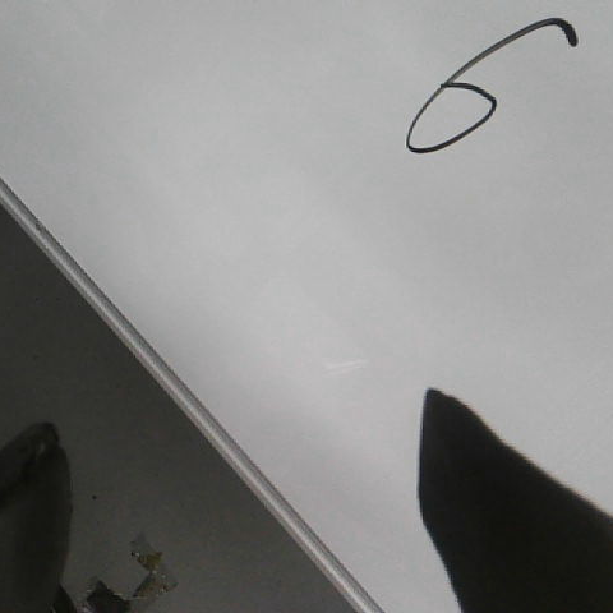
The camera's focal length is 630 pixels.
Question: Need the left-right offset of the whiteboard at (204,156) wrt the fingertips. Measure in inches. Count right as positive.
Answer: -1.0

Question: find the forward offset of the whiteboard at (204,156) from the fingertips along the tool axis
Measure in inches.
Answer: 11.8

